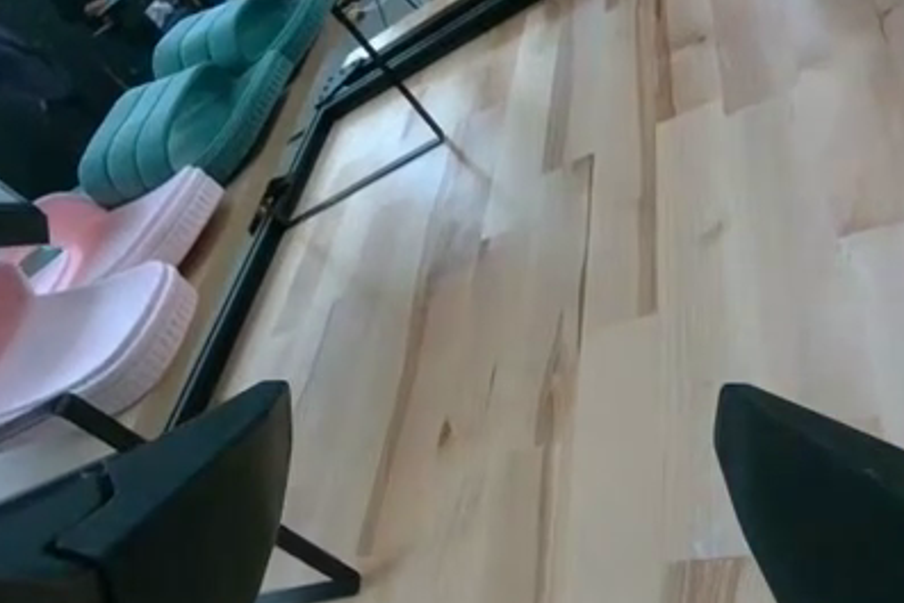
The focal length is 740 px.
Along the direction of approach, how far does the pink slides at (23, 360) lie ahead of the tips, in centimetres? Answer: Roughly 21.2 cm ahead of the tips.
Side of the pink slides at (23, 360) with respect to the end effector: left or right? Answer: Should be left.
